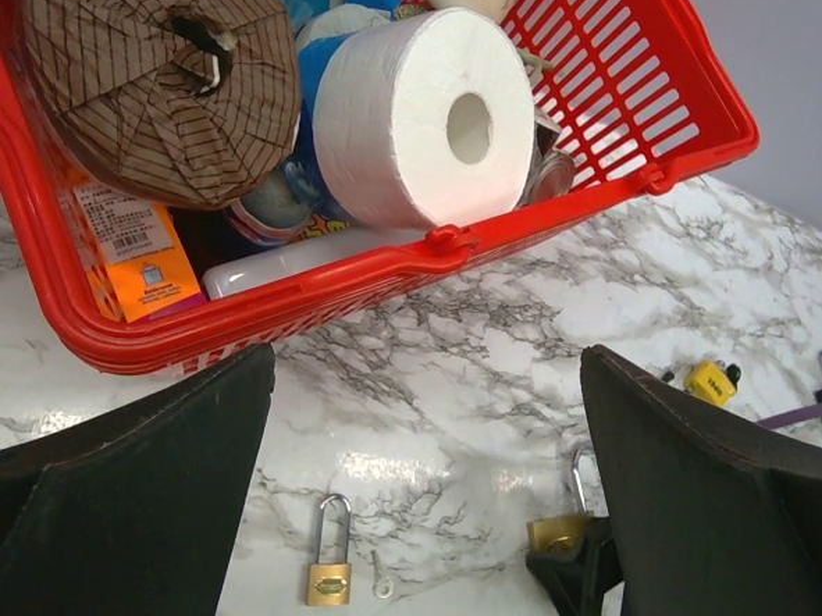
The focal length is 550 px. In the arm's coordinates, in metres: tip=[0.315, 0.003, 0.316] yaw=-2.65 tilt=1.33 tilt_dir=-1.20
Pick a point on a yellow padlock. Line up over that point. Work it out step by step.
Yellow padlock: at (328, 577)
Going straight down, the gripper lands at: (256, 469)
Offset right in the picture ~ 0.057 m
Offset up in the picture ~ -0.073 m
Picture right, in the arm's axes = (cos(yaw), sin(yaw)) = (cos(-2.65), sin(-2.65)) = (-0.882, -0.472)
Picture up, in the arm's axes = (-sin(yaw), cos(yaw)) = (0.472, -0.882)
Move = offset right * picture right + offset up * picture up = 0.057 * (-0.882, -0.472) + (-0.073) * (0.472, -0.882) = (-0.085, 0.037) m
Target = tip + move = (0.315, 0.003) + (-0.085, 0.037) = (0.230, 0.040) m
Length of the move = sqrt((-0.085)**2 + 0.037**2) = 0.093 m
Lined up before the move (within 0.02 m)? 0.093 >= 0.02, so no
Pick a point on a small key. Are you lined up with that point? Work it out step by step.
Small key: at (384, 584)
Going straight down, the gripper lands at: (256, 469)
Offset right in the picture ~ 0.103 m
Offset up in the picture ~ -0.079 m
Picture right, in the arm's axes = (cos(yaw), sin(yaw)) = (cos(-2.65), sin(-2.65)) = (-0.882, -0.472)
Picture up, in the arm's axes = (-sin(yaw), cos(yaw)) = (0.472, -0.882)
Move = offset right * picture right + offset up * picture up = 0.103 * (-0.882, -0.472) + (-0.079) * (0.472, -0.882) = (-0.128, 0.021) m
Target = tip + move = (0.315, 0.003) + (-0.128, 0.021) = (0.187, 0.024) m
Length of the move = sqrt((-0.128)**2 + 0.021**2) = 0.130 m
Lined up (within 0.02 m)? 0.130 >= 0.02, so no
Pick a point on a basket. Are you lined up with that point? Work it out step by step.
Basket: at (654, 114)
Going straight down, the gripper lands at: (256, 469)
Offset right in the picture ~ 0.260 m
Offset up in the picture ~ 0.280 m
Picture right, in the arm's axes = (cos(yaw), sin(yaw)) = (cos(-2.65), sin(-2.65)) = (-0.882, -0.472)
Picture up, in the arm's axes = (-sin(yaw), cos(yaw)) = (0.472, -0.882)
Move = offset right * picture right + offset up * picture up = 0.260 * (-0.882, -0.472) + 0.280 * (0.472, -0.882) = (-0.097, -0.370) m
Target = tip + move = (0.315, 0.003) + (-0.097, -0.370) = (0.218, -0.367) m
Length of the move = sqrt((-0.097)**2 + (-0.370)**2) = 0.383 m
Lined up (within 0.02 m)? 0.383 >= 0.02, so no
